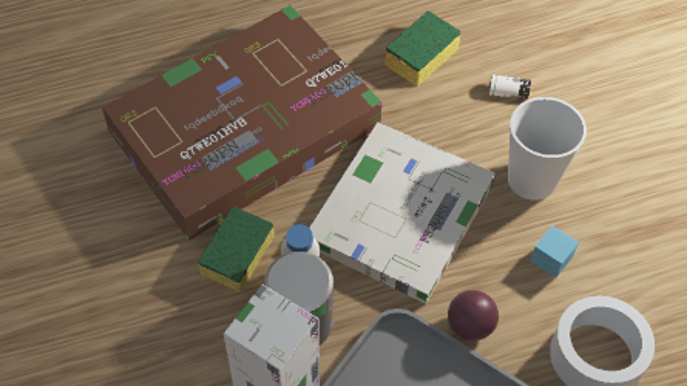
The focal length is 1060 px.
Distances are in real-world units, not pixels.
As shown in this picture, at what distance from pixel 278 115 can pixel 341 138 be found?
0.281 ft

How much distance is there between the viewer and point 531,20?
58.43 inches

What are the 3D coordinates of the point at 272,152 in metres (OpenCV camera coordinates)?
(-0.087, -0.050, 1.298)

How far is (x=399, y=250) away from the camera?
1.26 m

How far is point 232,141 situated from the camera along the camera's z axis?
51.42 inches

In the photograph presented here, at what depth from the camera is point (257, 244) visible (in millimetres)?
1255

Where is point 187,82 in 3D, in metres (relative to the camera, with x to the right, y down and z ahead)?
(-0.201, -0.143, 1.354)

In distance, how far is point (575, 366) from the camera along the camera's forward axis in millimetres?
1165

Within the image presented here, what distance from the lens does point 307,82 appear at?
1356mm

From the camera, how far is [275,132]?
1.31 m

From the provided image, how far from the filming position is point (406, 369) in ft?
3.96

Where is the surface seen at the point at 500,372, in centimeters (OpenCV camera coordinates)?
(17.1, 19.7, 119.0)

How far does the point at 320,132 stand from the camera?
4.314ft

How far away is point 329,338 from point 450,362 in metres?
0.14
